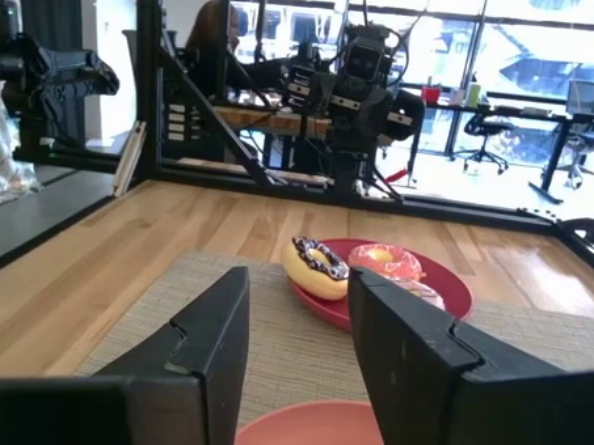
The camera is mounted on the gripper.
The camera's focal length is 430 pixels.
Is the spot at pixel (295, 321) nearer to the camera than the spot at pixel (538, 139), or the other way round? The spot at pixel (295, 321).
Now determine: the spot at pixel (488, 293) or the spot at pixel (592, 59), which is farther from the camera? The spot at pixel (592, 59).
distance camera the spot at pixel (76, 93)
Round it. 0.89 m.
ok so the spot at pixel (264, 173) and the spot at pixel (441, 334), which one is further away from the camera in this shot The spot at pixel (264, 173).
